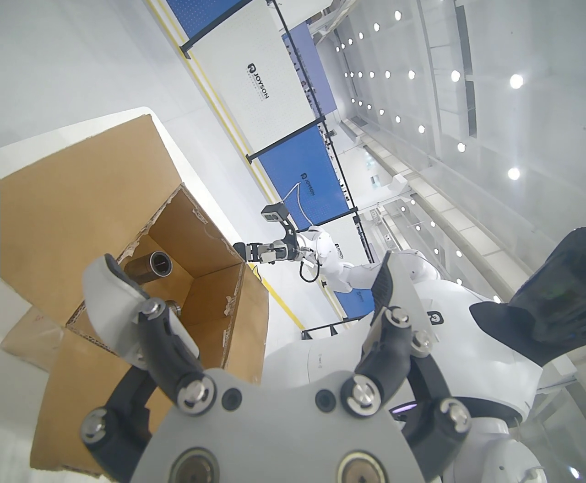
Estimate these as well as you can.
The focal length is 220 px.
(1) i need the depth for the surface at (x=241, y=111)
No need to be exact.
Solution: 2.7 m.
(2) What is the distance between the camera and the surface at (x=458, y=350)? No need to be exact.
Solution: 0.4 m.
(3) What's the z-distance of the surface at (x=431, y=79) from the camera? No need to be exact.
Solution: 4.6 m.
(4) Estimate the camera's range to the surface at (x=517, y=321). No need to be exact.
Solution: 0.4 m.
(5) Is the surface at (x=209, y=174) more distant from the camera than 3 m? (yes/no)
Solution: No.
(6) Compared with the surface at (x=44, y=171), is the surface at (x=461, y=115) closer to the camera? (yes/no)
Solution: No.
(7) How long would a straight line from the surface at (x=209, y=174) to the surface at (x=431, y=79) be? No need to be exact.
Solution: 5.6 m.
